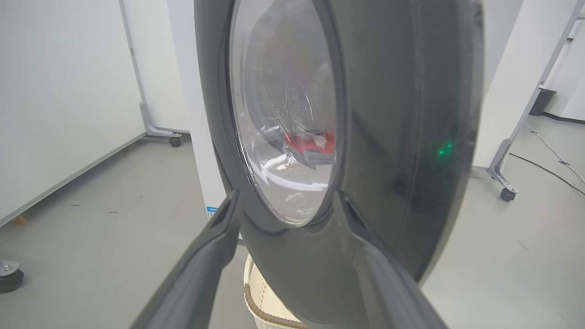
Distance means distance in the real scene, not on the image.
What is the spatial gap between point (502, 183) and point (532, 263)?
443mm

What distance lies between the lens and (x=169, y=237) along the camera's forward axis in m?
0.700

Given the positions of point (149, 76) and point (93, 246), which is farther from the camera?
point (149, 76)

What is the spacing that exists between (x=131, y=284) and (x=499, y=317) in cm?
93.6

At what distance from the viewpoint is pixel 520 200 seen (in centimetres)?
98.3

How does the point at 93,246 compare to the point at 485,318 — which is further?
the point at 93,246

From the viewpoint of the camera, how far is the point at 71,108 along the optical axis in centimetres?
80.5

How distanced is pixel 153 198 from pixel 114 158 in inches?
18.50

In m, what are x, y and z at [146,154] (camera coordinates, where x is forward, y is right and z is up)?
(1.170, -0.780, 0.112)

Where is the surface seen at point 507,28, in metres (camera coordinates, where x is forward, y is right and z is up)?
(0.334, 0.344, 0.236)

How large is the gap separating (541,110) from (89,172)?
4.075 metres

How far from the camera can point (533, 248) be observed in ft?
2.400

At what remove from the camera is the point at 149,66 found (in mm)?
1078

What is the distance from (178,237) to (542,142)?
2.632m

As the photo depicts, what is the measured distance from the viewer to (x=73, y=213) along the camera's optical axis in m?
0.762

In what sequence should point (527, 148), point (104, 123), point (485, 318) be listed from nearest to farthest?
point (485, 318), point (104, 123), point (527, 148)

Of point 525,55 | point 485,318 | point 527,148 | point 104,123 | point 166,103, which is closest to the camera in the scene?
point 485,318

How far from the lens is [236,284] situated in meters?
0.578

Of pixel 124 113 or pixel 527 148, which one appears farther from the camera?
pixel 527 148

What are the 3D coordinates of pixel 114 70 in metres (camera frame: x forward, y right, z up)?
(0.969, -0.802, 0.475)

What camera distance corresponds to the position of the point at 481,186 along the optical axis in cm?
106.7

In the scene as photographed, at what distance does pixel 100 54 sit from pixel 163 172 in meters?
0.550

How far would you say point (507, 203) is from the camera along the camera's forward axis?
95.9 centimetres
